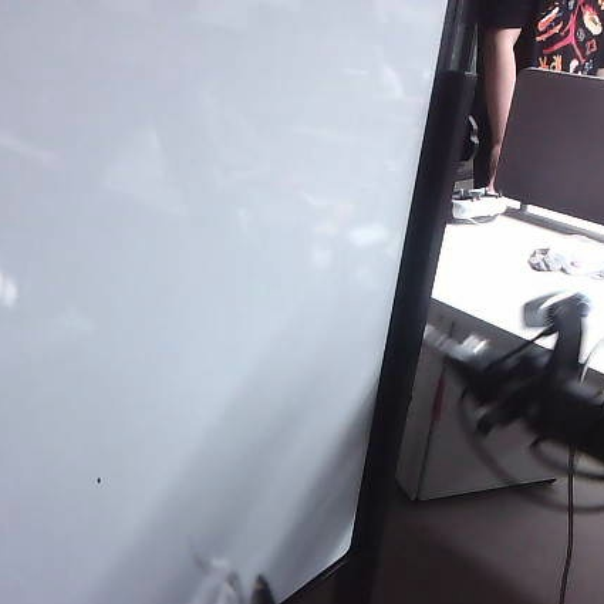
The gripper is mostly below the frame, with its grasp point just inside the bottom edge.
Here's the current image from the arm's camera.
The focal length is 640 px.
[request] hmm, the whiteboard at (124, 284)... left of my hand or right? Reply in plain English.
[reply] For the whiteboard at (124, 284), it's left.
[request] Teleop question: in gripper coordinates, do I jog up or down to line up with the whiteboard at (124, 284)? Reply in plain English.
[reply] It's down.
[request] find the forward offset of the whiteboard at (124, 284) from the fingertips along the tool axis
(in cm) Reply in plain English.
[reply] It's 25.4cm.
